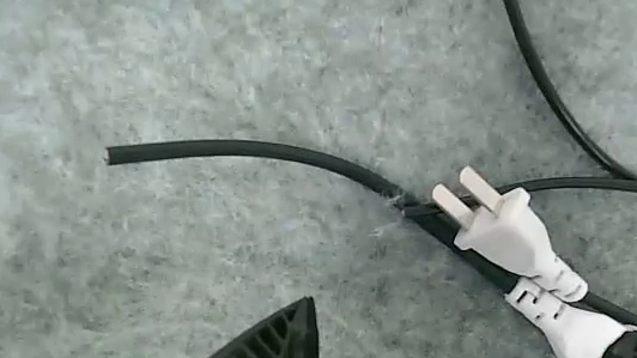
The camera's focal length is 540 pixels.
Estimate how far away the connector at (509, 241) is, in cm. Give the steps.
Real size ≈ 2.0 cm
Edge pixels: (498, 264), (529, 203)
Apparent size = √((529 - 498)² + (264 - 203)²) = 68 px
Depth = focal length · real size / apparent size = 540 · 2.0 / 68 = 15.9 cm
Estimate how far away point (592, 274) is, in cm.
17.2
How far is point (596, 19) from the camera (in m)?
0.178
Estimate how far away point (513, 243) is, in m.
0.153
